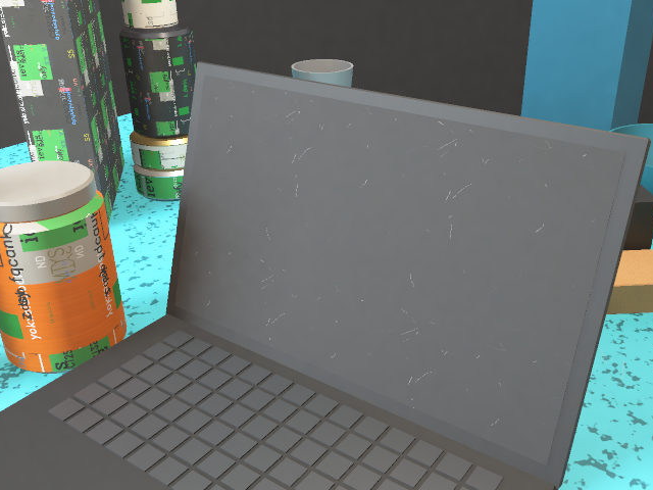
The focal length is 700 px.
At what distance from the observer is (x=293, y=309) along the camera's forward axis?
0.483 metres

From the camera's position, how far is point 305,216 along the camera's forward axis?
47.1 cm

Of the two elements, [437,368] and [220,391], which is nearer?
[437,368]

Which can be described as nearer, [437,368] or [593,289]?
[593,289]

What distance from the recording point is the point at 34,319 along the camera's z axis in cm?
48.4

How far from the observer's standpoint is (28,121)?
0.667 m

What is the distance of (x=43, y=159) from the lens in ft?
2.246

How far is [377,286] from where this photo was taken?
0.443 m

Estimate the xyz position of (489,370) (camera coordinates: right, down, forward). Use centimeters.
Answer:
(9.4, 7.2, 40.3)

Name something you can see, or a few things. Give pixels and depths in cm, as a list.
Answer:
- can (159, 80): 73.0 cm
- jar (47, 263): 46.8 cm

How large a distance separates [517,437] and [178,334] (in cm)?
26.0

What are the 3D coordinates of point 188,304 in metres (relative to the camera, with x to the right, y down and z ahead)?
(-0.106, 0.046, 0.542)

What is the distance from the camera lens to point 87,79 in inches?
27.29

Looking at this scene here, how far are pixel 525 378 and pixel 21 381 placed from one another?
0.347m

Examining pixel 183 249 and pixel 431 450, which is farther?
pixel 183 249

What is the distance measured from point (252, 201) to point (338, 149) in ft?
0.265

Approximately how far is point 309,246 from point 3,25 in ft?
1.206

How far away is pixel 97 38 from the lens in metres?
0.778
